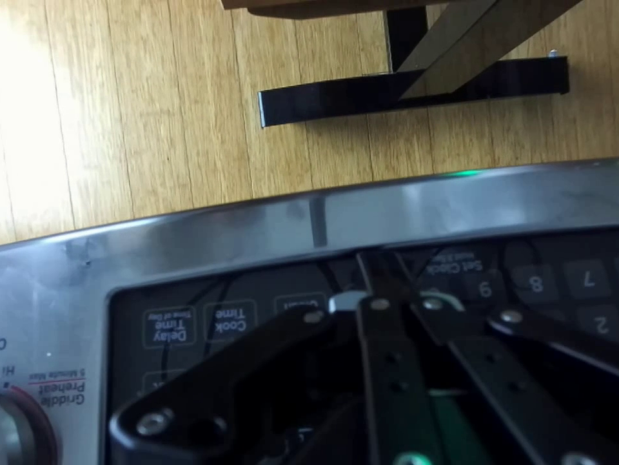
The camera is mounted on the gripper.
Question: How far is the spot at pixel x=79, y=66 from where the picture was taken?
Answer: 105.0 cm

Question: Find any number keys. Give the pixel, then the depth in centimetres.
Answer: x=589, y=278, 18.0 cm

Question: Point to the Cook Time button, then give the depth in centimetres.
Answer: x=230, y=322, 17.2 cm

Question: Depth estimate for the spot at pixel x=599, y=117, please.
Answer: 109.2 cm

